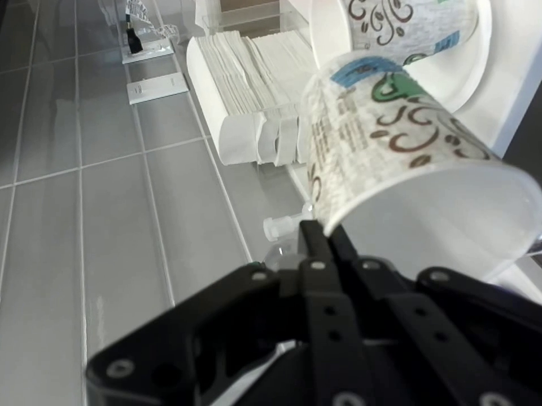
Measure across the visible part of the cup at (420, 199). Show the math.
Actual size: about 12.7 cm
Opposite edges: (302, 99), (504, 269)
Size in the image = sqrt((504 - 302)^2 + (269 - 99)^2) = 264 px
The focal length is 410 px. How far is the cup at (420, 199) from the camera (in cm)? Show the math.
Depth = focal length * actual size / size in the image = 410 * 12.7 / 264 = 19.7 cm
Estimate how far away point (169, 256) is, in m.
0.52
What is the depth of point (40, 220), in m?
0.57
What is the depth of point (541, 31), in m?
0.28
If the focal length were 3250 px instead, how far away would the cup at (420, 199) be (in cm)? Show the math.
Depth = focal length * actual size / size in the image = 3250 * 12.7 / 264 = 156.3 cm
